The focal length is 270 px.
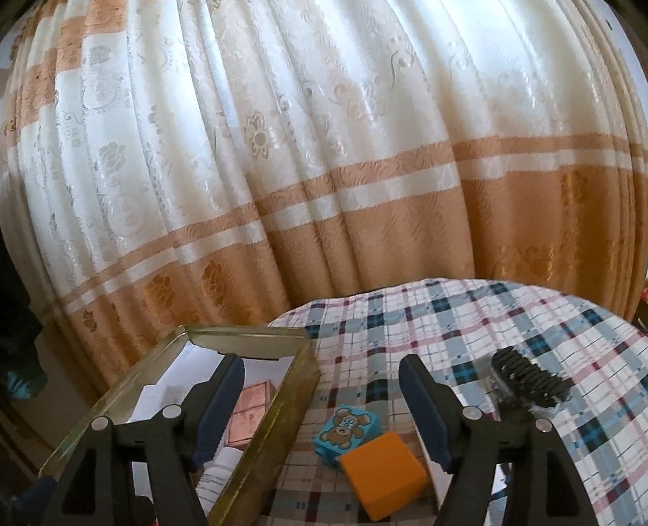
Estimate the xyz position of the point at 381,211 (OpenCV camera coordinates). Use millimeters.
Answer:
(85, -78, 388)

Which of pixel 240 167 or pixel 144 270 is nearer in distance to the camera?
pixel 240 167

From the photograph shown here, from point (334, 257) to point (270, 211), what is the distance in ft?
0.429

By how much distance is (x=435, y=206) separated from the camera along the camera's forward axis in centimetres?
35.4

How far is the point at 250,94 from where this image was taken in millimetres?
363

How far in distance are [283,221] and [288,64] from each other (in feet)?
0.863

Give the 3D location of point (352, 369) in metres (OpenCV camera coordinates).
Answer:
(0.029, 0.106, 0.254)

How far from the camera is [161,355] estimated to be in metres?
0.280

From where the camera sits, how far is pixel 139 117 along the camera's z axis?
1.192 ft

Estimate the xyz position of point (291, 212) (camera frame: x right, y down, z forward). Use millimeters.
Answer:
(-52, -81, 425)

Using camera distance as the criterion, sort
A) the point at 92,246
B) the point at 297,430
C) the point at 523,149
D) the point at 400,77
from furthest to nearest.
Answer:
the point at 92,246 > the point at 523,149 > the point at 400,77 > the point at 297,430

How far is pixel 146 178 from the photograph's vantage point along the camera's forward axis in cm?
50.1

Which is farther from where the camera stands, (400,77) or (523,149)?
(523,149)

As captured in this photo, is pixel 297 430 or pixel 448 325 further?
pixel 448 325

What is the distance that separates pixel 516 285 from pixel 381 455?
10.69 inches

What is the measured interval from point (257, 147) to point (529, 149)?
0.487 metres

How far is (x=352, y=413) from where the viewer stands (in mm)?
167

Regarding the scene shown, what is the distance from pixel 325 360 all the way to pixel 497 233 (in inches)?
13.30

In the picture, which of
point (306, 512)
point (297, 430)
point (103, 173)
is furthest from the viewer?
point (103, 173)

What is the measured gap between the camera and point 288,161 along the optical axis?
39.7cm

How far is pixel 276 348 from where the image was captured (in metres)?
0.282

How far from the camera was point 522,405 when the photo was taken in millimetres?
121

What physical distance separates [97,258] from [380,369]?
2.315ft
